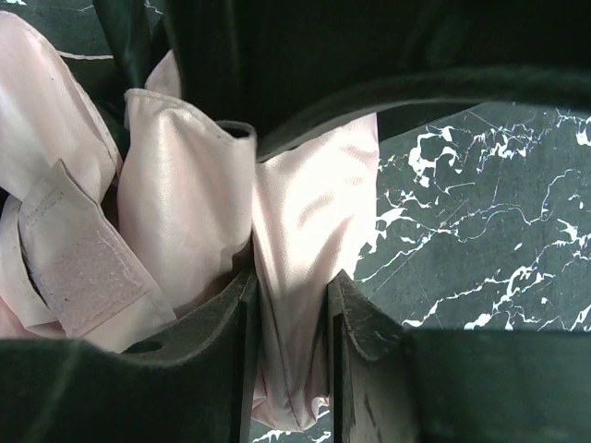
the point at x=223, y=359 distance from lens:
0.079 m
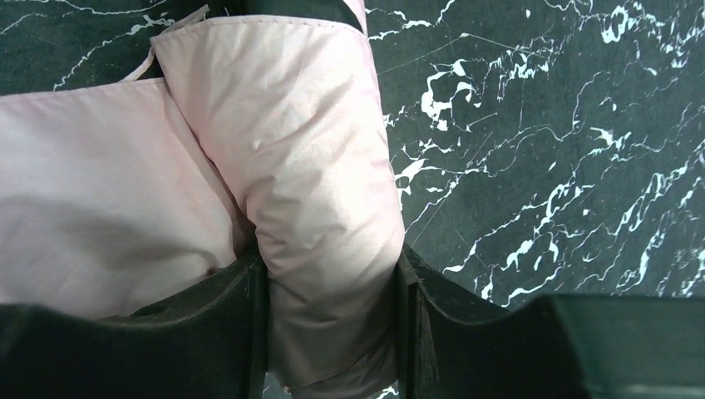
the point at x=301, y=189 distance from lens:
0.106 m
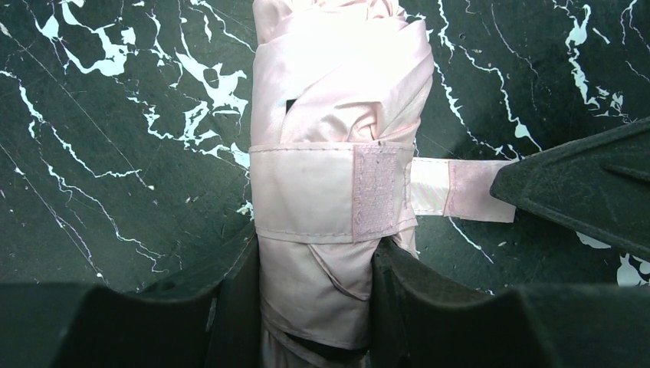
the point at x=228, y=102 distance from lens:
0.155 m
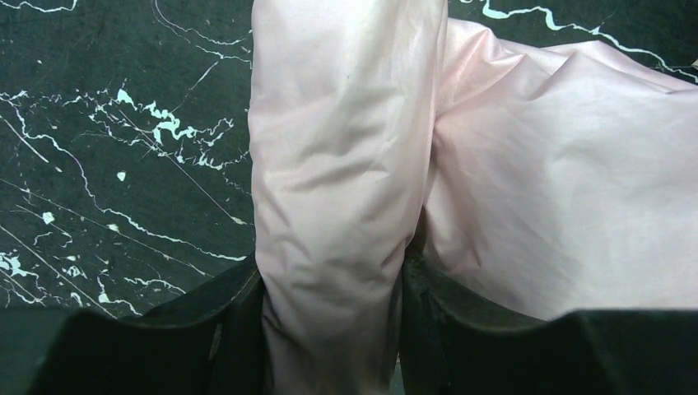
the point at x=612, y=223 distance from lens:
0.106 m
